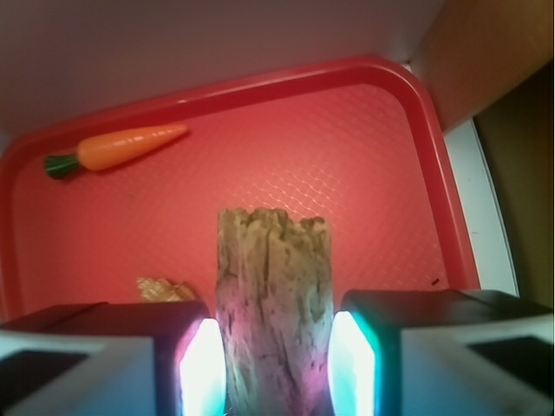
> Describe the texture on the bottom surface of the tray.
A fine, raised crisscross pattern
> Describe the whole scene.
A red tray with rounded corners holds an orange carrot with a dark green top near its upper left and a small tan, bumpy object lower down. In the foreground, a rough, brownish bark-like piece sits between two dark gripper fingers with bright, coloured glare on their tips. Plain pale and brown surfaces surround the tray.
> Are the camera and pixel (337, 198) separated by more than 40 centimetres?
No.
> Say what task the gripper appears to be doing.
The gripper seems to be picking up or putting down a rough, bark-like piece.
